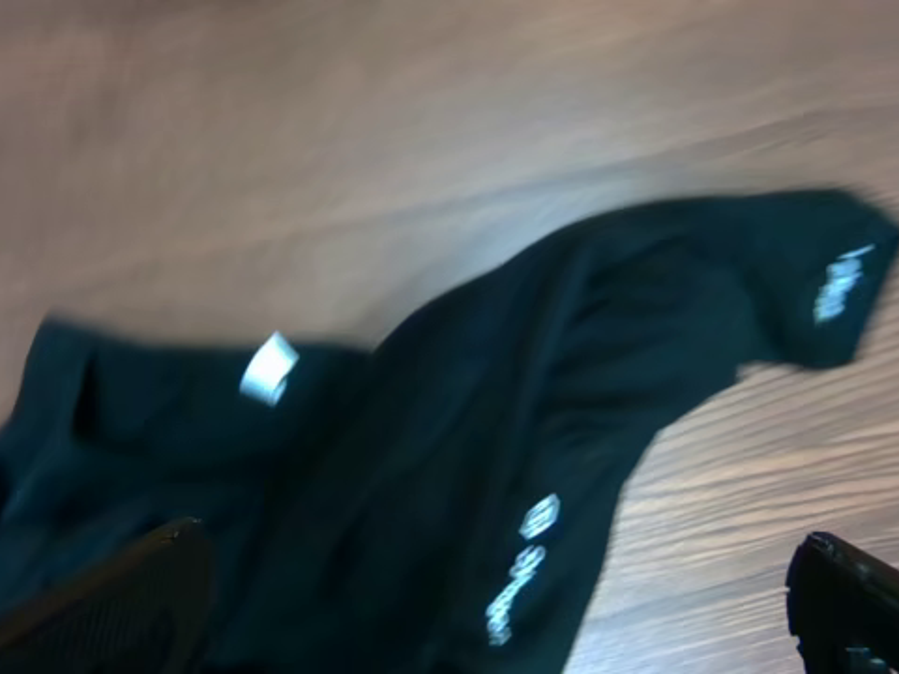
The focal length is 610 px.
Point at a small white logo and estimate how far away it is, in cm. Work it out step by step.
Pixel: (847, 268)
Opposite edges: (818, 323), (854, 251)
Size in the image = sqrt((854 - 818)**2 + (323 - 251)**2) = 80 px
Real size ~ 5.3 cm
Depth = focal length * real size / size in the image = 610 * 5.3 / 80 = 40.4 cm
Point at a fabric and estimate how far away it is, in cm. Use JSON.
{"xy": [401, 497], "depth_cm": 35.8}
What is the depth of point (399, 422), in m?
0.361
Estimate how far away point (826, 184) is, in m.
0.414
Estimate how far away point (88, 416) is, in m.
0.359
